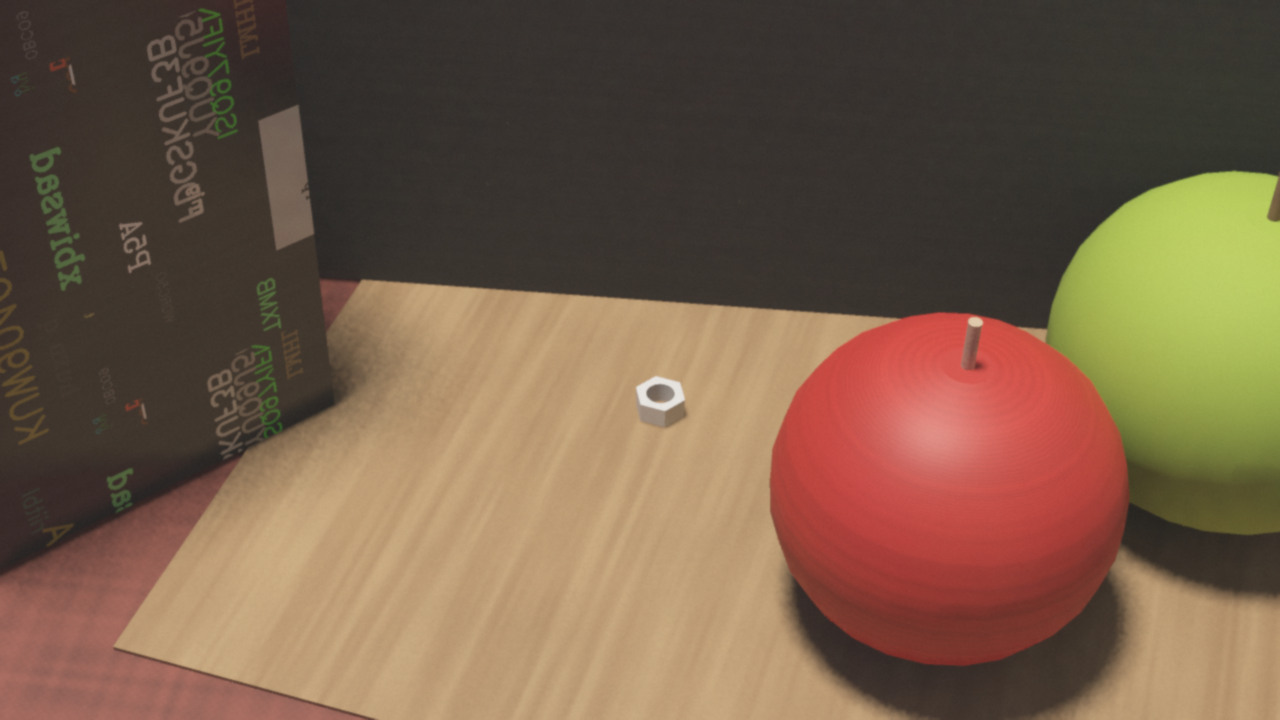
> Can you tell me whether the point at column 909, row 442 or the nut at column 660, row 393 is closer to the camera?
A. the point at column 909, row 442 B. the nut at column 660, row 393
A
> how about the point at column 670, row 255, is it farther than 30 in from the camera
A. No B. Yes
A
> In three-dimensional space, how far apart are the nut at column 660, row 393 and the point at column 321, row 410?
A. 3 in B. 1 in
A
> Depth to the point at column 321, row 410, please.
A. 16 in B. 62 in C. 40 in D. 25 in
A
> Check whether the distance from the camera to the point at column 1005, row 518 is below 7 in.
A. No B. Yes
A
